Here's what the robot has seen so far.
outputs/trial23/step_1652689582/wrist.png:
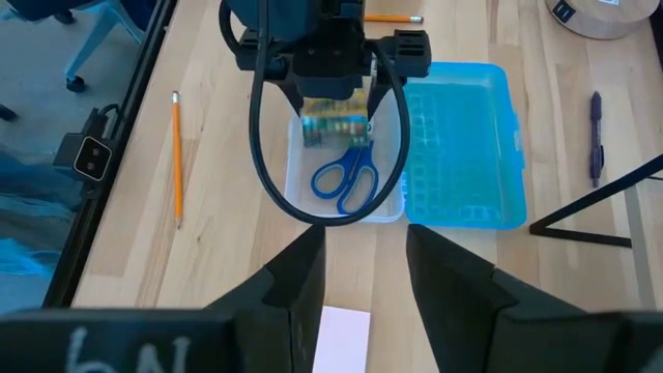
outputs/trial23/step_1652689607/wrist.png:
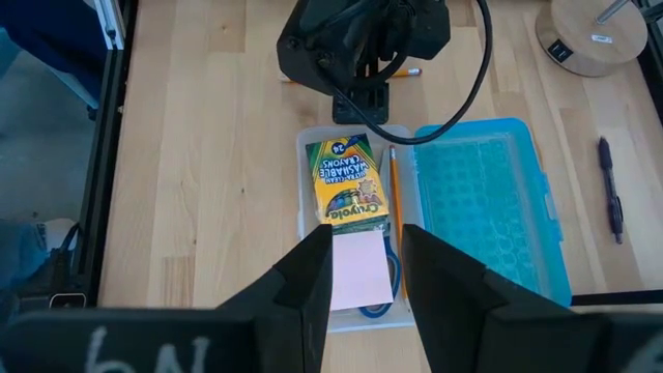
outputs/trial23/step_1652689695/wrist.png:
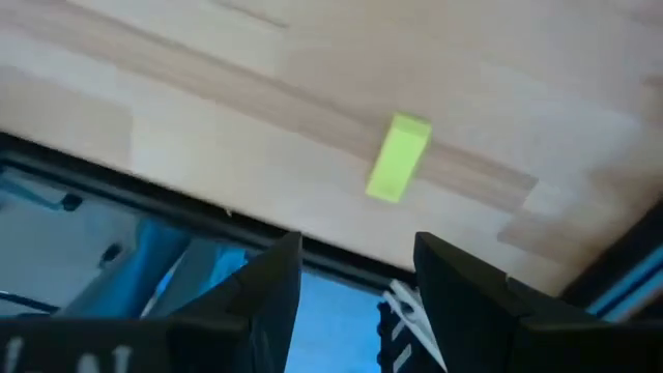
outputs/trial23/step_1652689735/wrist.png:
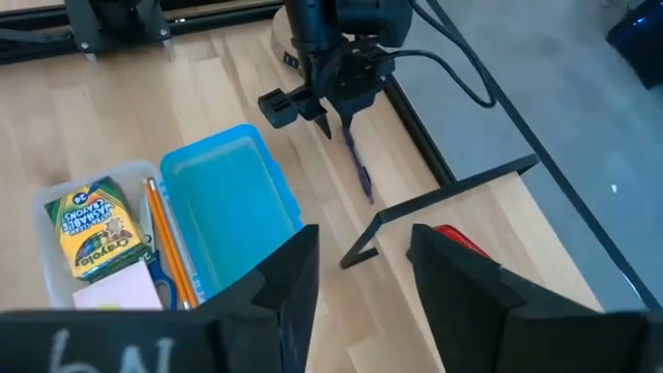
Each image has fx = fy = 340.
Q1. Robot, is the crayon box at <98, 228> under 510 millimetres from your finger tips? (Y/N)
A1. Y

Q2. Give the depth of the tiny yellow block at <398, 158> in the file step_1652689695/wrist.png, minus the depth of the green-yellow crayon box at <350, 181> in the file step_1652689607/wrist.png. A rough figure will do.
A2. -180 millimetres

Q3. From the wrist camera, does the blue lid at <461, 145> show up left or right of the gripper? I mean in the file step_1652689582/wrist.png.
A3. Right

